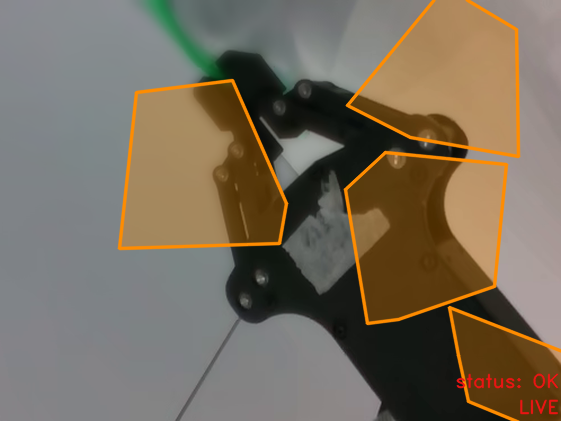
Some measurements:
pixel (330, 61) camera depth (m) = 0.416
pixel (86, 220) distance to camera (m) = 0.482
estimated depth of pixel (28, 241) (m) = 0.453
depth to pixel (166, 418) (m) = 0.529
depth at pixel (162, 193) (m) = 0.530
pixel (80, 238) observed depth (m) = 0.480
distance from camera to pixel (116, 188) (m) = 0.500
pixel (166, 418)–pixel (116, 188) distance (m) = 0.181
